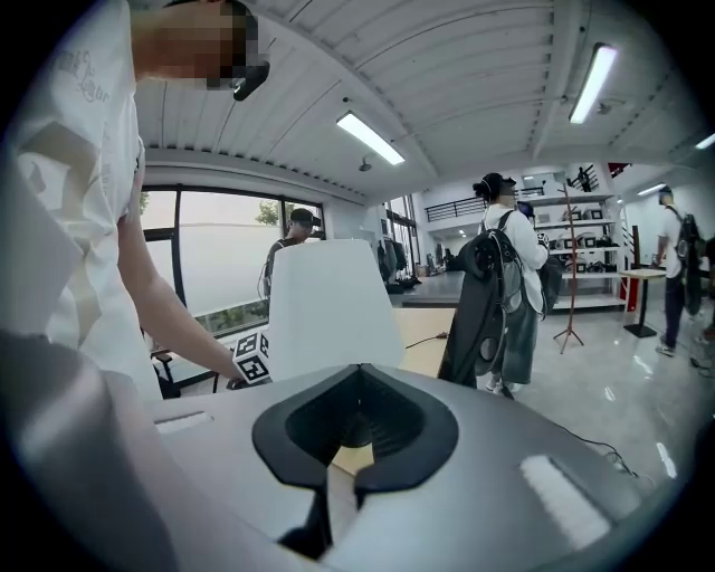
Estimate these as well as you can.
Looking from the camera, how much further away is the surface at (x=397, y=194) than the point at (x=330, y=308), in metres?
3.49

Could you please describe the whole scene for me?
This is a bright indoor space with a white ribbed ceiling, strip lights and large windows, seen through a fisheye lens. A person in a white shirt stands close by on the left, next to a white tapered object, while other people, some with backpacks, stand further back. Shelves holding equipment and a shiny floor are visible on the right.

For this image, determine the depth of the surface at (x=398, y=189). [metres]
3.60

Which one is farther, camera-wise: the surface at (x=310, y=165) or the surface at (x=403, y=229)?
surface at (x=403, y=229)

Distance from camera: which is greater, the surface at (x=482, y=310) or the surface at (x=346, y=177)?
surface at (x=346, y=177)

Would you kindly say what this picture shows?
It shows a wide-angle view from a gripper camera of a bright indoor workspace with several people standing around.

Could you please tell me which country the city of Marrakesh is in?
Marrakesh is in Morocco.

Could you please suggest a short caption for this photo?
People in a bright workspace

